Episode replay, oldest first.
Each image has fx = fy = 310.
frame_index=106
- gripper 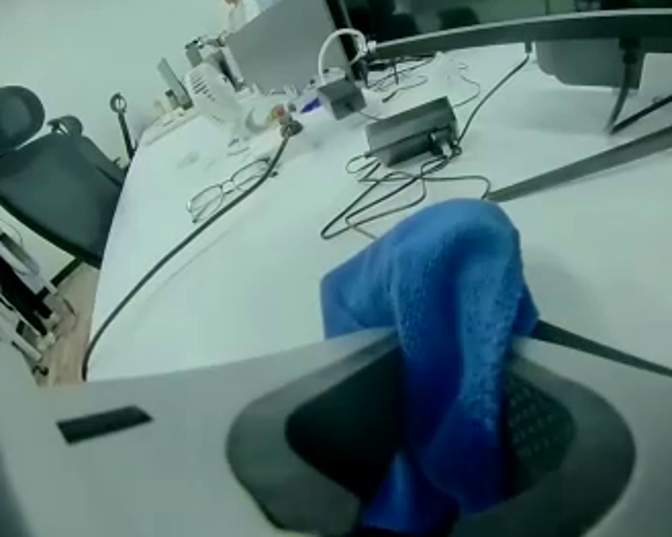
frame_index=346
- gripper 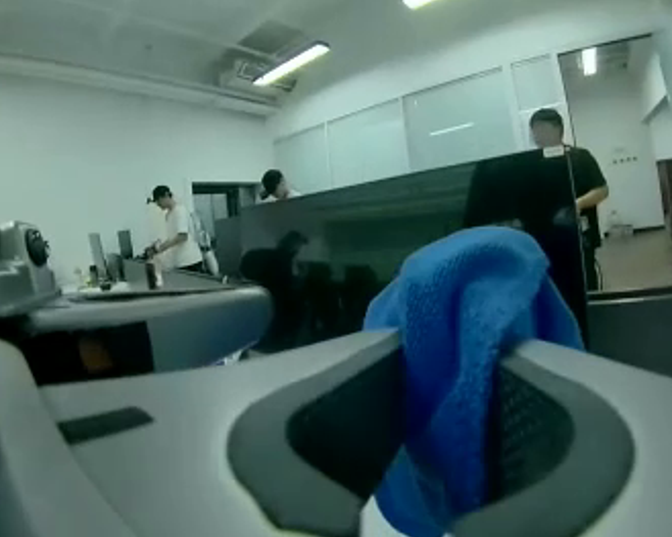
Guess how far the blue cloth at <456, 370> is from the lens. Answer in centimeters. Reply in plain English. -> The distance between the lens and the blue cloth at <456, 370> is 9.3 cm.
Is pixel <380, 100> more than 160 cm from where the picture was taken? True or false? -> True
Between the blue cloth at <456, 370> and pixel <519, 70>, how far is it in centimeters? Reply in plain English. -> In the real scene, pixel <519, 70> and the blue cloth at <456, 370> are separated by 301.0 cm, point to point.
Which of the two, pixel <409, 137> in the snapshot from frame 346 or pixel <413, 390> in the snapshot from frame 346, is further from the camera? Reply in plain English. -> Of the two, pixel <409, 137> in the snapshot from frame 346 and pixel <413, 390> in the snapshot from frame 346, the farther is pixel <409, 137> in the snapshot from frame 346.
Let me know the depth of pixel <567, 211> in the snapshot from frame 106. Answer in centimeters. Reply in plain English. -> The distance between the lens and pixel <567, 211> in the snapshot from frame 106 is 16.5 cm.
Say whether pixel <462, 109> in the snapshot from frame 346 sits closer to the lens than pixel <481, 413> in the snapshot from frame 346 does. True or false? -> False
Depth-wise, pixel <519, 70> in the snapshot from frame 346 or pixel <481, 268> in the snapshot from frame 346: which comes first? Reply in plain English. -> Out of pixel <519, 70> in the snapshot from frame 346 and pixel <481, 268> in the snapshot from frame 346, closest to the camera is pixel <481, 268> in the snapshot from frame 346.
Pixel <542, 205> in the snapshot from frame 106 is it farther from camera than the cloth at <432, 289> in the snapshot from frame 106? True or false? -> True
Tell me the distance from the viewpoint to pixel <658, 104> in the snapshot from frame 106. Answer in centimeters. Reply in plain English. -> The z-distance from the camera to pixel <658, 104> in the snapshot from frame 106 is 15.3 cm.
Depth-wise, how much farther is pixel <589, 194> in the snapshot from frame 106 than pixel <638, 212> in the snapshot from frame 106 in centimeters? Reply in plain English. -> Behind pixel <638, 212> in the snapshot from frame 106, at a greater camera distance, sits pixel <589, 194> in the snapshot from frame 106, by 3.0 cm.
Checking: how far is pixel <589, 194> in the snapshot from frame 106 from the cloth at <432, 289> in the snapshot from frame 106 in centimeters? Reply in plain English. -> Straight-line distance, pixel <589, 194> in the snapshot from frame 106 to the cloth at <432, 289> in the snapshot from frame 106: 16.5 cm.
